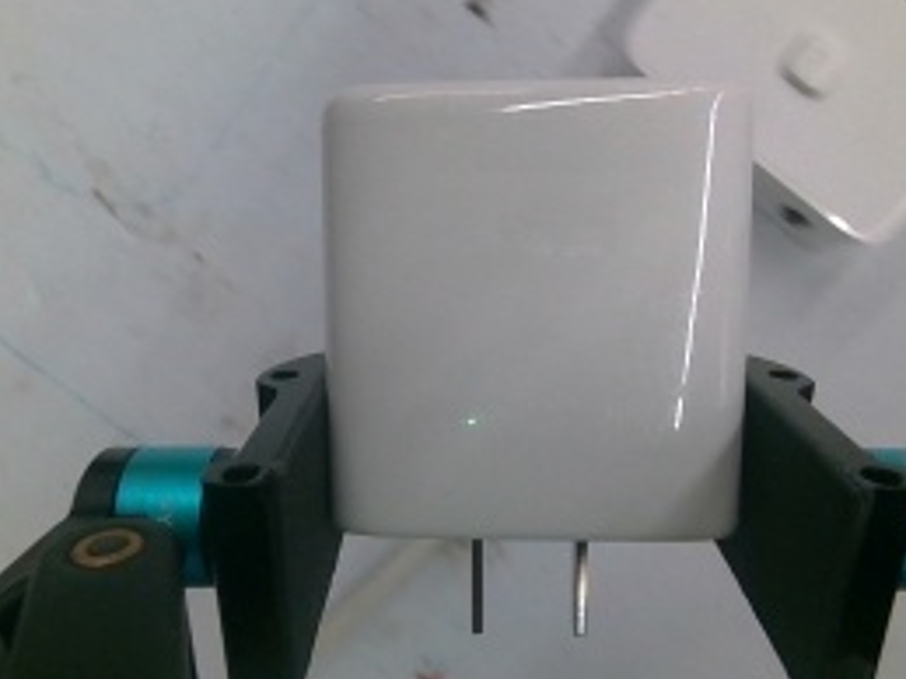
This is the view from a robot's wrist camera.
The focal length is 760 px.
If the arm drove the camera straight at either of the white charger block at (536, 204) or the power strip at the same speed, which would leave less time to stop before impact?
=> the white charger block
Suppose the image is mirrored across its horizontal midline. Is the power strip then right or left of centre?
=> right
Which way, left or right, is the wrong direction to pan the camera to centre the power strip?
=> left
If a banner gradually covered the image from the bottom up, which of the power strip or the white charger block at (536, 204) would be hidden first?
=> the white charger block
